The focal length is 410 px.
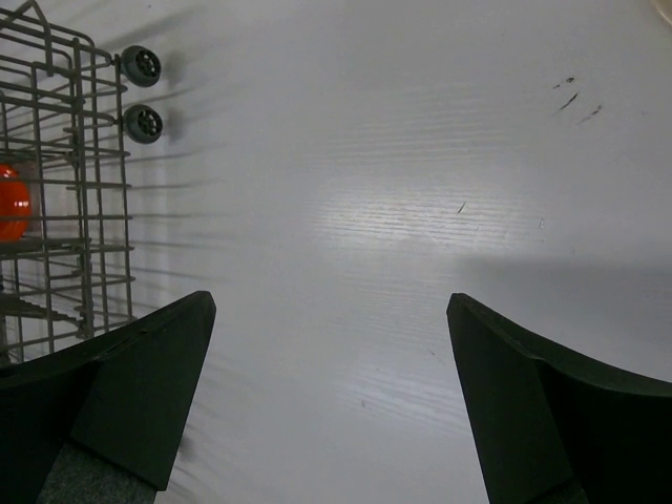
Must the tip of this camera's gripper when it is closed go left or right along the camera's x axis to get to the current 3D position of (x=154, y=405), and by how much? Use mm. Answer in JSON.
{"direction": "left", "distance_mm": 43}

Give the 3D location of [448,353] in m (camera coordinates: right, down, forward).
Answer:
(0.067, 0.068, 0.266)

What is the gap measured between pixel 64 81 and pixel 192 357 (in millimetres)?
541

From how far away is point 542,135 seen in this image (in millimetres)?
228

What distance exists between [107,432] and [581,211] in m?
0.230

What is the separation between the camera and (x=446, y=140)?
257 mm

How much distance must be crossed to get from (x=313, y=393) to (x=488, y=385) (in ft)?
0.801

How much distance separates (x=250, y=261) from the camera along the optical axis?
357 millimetres

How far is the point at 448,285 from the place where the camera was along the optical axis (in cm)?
26.3

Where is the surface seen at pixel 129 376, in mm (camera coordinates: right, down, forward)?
(-49, 29, 93)

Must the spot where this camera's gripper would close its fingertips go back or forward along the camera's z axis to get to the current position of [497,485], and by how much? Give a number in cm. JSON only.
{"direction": "back", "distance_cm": 4.7}

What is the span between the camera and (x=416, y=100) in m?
0.266

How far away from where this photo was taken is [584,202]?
0.719ft

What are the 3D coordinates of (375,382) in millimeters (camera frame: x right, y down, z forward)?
(22, 97, 298)

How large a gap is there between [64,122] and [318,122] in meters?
0.401

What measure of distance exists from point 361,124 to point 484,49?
90mm

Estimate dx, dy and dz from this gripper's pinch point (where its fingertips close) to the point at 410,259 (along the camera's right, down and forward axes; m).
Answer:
(0.049, -0.012, 0.127)

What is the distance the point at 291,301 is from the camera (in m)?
0.336

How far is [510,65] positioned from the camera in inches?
9.20

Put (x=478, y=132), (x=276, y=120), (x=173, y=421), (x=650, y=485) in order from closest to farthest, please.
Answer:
(x=650, y=485)
(x=173, y=421)
(x=478, y=132)
(x=276, y=120)

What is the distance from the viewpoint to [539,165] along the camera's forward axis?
0.230 meters

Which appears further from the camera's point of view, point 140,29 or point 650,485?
point 140,29

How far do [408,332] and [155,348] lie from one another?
0.200m

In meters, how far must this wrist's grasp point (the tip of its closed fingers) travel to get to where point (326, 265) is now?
0.165

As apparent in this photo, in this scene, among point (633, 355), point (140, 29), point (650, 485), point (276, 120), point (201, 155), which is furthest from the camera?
point (140, 29)

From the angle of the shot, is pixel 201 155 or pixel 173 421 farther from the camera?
pixel 201 155
